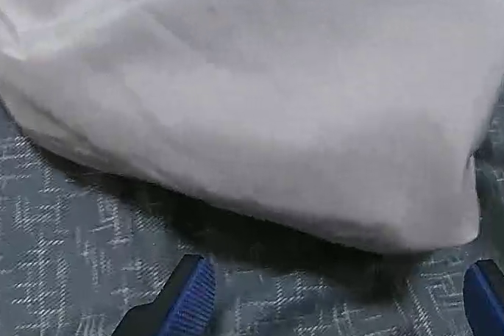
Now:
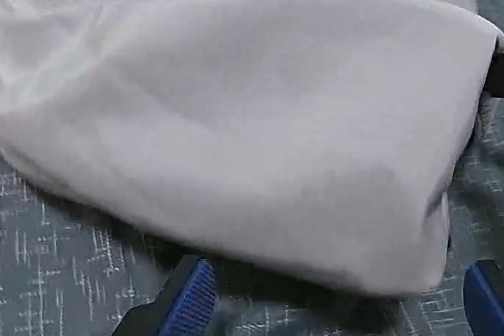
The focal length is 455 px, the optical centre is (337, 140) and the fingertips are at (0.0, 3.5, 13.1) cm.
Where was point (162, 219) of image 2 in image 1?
[193, 171]
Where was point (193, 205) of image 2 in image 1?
[229, 156]
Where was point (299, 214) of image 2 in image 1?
[339, 166]
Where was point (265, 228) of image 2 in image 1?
[304, 180]
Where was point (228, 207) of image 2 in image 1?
[266, 159]
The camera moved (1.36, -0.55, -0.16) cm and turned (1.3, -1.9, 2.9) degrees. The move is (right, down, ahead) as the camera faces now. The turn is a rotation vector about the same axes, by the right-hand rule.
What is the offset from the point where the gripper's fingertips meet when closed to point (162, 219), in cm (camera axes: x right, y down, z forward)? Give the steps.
Same point in image 1: (193, 171)
Lens distortion: too large to triangulate
Depth ~ 12.9 cm
Right of the camera ~ -5.3 cm
Down from the camera ~ 2.4 cm
From the fingertips = (right, down, depth) - fingertips = (-5.3, 2.4, 12.9) - (0.0, 3.5, 13.1) = (-5.3, -1.1, -0.2) cm
Between the fingers? no
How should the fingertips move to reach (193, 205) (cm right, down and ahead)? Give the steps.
Same point in image 1: (229, 156)
Lens distortion: too large to triangulate
Depth ~ 12.7 cm
Right of the camera ~ -4.2 cm
Down from the camera ~ 1.9 cm
From the fingertips = (right, down, depth) - fingertips = (-4.2, 1.9, 12.7) - (0.0, 3.5, 13.1) = (-4.2, -1.6, -0.4) cm
Between the fingers? maybe
